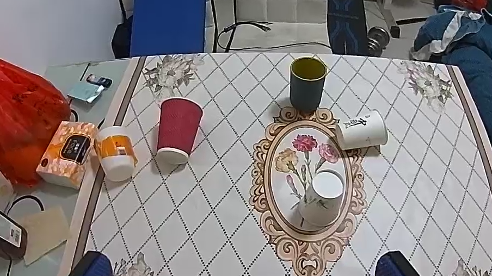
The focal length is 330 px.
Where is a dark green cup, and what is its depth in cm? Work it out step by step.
Location: (307, 71)
Endpoints: (306, 112), (309, 57)
Apparent size = √((309 − 306)² + (112 − 57)²) = 55 px
Real size ≈ 11.9 cm
Depth = focal length × real size / apparent size = 330 × 11.9 / 55 = 71.4 cm
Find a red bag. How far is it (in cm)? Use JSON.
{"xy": [11, 110], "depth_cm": 59.9}
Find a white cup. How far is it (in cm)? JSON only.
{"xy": [322, 201], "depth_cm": 52.3}
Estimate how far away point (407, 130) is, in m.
0.69
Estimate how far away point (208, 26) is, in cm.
140.5
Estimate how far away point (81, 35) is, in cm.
108.5
